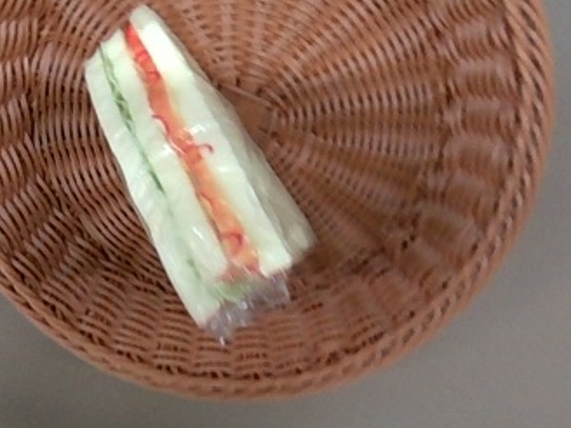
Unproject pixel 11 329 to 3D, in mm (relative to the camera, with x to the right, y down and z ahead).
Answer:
(-170, 72, 405)

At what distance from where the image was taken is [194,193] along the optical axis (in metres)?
0.278

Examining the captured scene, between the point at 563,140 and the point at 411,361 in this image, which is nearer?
the point at 563,140

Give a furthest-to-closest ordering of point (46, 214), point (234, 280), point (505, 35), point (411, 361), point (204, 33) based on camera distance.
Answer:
point (411, 361)
point (46, 214)
point (204, 33)
point (505, 35)
point (234, 280)

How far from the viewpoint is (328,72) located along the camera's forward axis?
34.5 centimetres

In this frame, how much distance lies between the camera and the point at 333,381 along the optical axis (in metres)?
0.361

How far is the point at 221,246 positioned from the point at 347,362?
0.416 feet

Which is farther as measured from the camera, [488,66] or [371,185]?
[371,185]

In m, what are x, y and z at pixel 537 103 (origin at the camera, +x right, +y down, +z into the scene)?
(0.113, -0.050, 0.314)

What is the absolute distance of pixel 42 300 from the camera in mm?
346

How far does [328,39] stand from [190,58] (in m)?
0.071

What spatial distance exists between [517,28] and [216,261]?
0.165 m

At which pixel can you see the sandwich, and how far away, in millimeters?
(194, 190), 278 millimeters

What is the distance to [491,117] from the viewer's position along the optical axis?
333 millimetres

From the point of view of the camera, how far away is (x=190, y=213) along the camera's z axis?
10.85 inches

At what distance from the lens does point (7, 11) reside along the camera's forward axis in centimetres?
31.2

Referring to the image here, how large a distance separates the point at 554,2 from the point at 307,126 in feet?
0.462

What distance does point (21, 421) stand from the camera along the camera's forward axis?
428 mm
